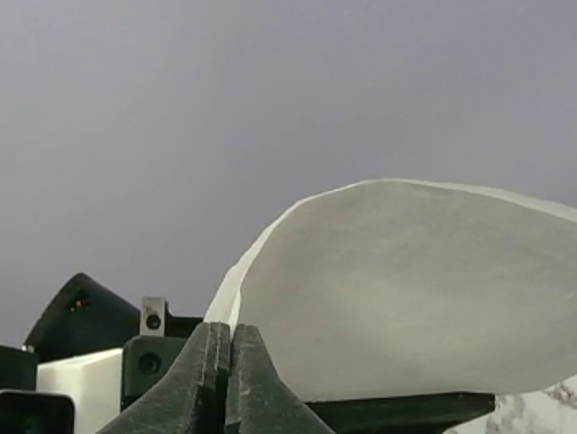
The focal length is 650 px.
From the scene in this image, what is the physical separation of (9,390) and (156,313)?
60 mm

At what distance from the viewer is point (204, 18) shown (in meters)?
0.66

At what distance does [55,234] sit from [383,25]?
1.344 ft

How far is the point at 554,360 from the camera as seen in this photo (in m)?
0.18

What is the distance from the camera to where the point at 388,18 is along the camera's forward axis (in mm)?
687

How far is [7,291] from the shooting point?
679 millimetres

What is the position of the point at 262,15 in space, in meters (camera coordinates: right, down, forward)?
(-0.027, -0.203, 0.666)

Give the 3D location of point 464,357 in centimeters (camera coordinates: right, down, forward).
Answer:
(4.8, 3.9, 17.8)

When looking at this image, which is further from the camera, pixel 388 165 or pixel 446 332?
pixel 388 165

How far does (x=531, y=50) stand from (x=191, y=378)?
0.70 metres

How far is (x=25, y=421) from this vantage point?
0.21 metres

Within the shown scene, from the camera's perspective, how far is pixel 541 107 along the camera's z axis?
732 mm

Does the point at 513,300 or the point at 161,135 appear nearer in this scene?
the point at 513,300

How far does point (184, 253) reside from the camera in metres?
0.70

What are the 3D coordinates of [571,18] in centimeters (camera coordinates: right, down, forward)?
(30.3, -21.2, 71.8)

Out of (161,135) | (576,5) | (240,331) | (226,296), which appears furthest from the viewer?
(576,5)

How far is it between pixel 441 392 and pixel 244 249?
530 mm

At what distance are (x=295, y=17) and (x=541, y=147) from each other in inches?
12.30

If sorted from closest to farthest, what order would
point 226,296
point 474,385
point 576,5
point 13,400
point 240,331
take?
point 240,331 < point 226,296 < point 474,385 < point 13,400 < point 576,5

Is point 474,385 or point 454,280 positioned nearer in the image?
point 454,280

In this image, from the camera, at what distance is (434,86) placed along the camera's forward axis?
70.9cm

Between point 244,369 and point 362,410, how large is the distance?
0.307 ft

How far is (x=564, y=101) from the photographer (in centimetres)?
73.5
